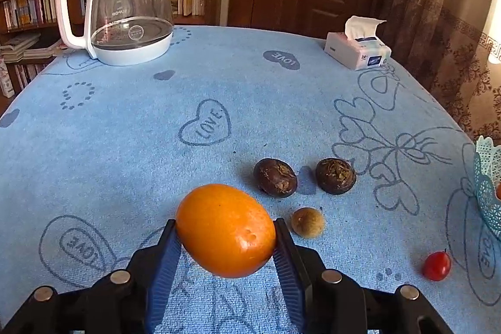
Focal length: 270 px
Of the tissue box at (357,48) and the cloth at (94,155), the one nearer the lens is the cloth.
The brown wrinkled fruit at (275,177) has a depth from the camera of 8.7 inches.
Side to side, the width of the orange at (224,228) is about 1.7 inches.
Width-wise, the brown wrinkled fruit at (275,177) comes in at 1.6 inches.
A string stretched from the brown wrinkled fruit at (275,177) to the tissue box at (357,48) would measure 14.5 inches.
